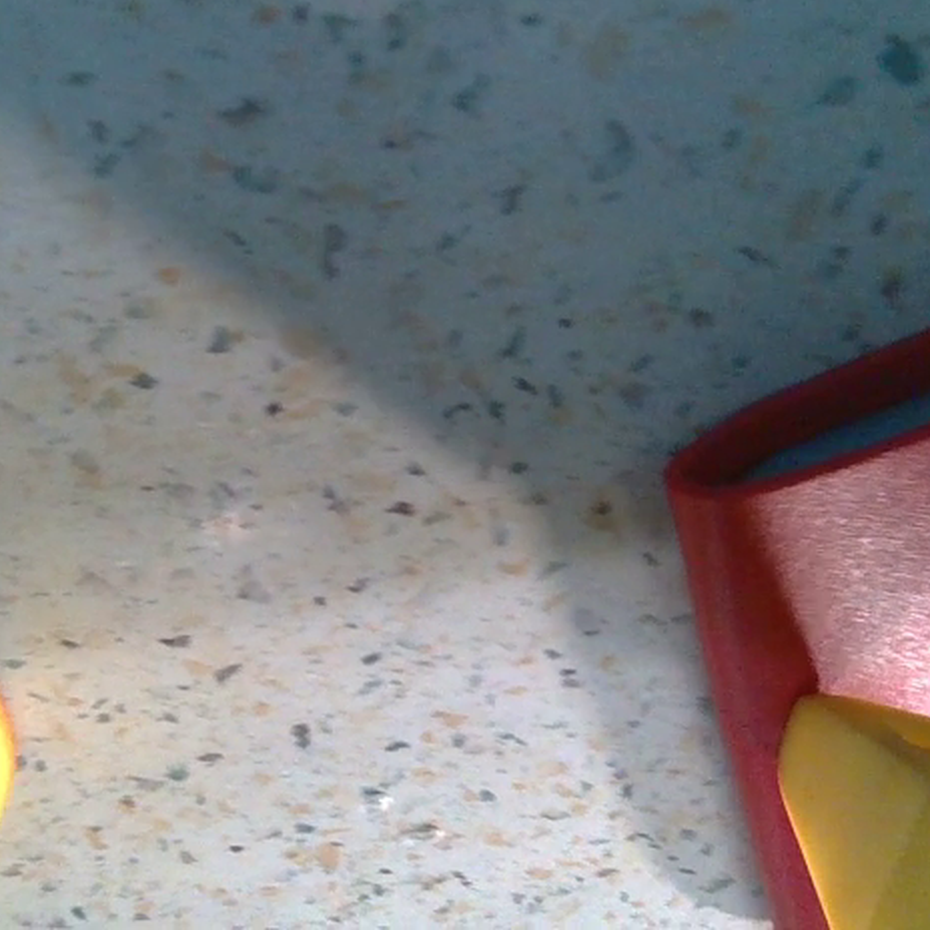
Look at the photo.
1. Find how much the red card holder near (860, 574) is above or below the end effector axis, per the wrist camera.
Up 0.02 m
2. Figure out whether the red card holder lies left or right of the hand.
Right
